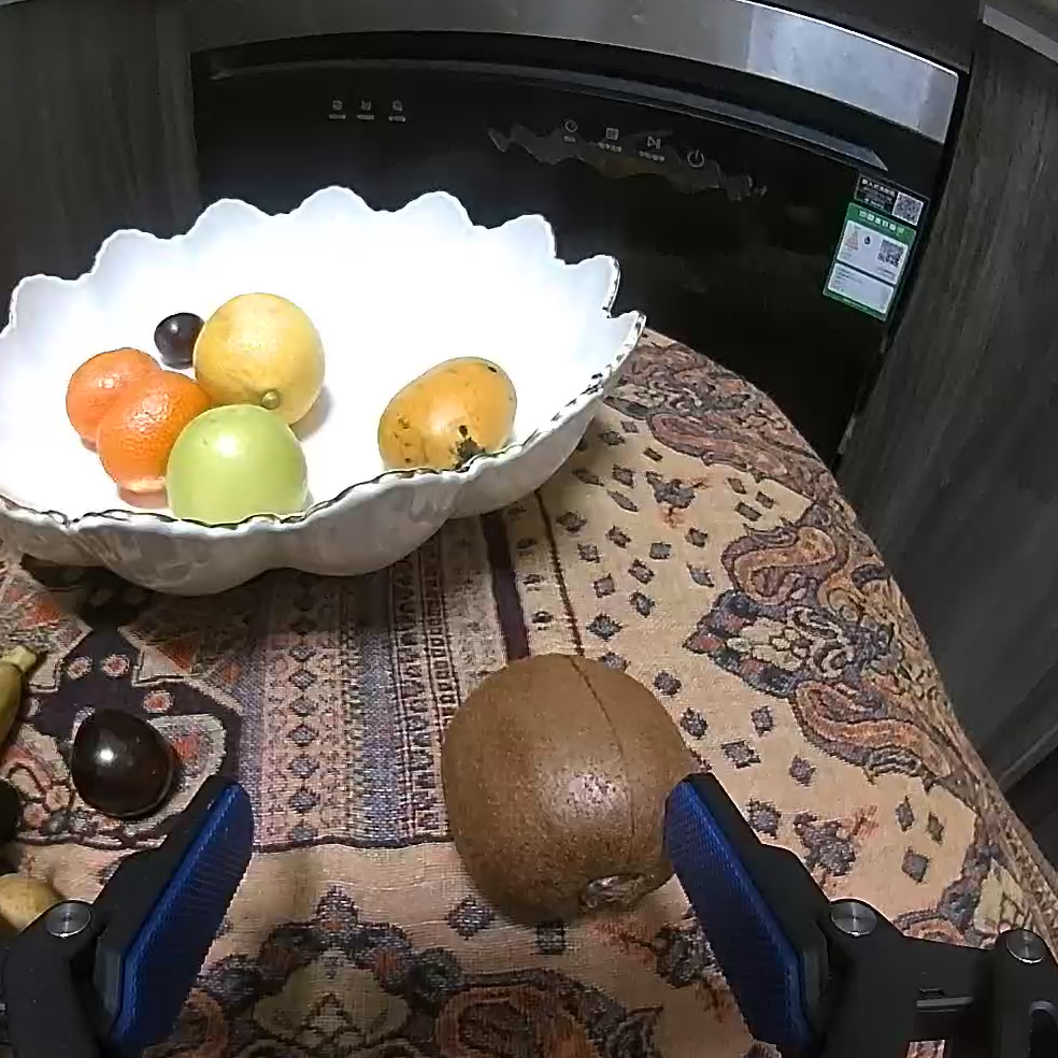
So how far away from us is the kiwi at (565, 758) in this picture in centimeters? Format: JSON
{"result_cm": 12.8}
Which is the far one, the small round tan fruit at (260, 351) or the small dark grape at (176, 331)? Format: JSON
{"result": "small dark grape"}
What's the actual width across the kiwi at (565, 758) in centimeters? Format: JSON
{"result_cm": 5.4}
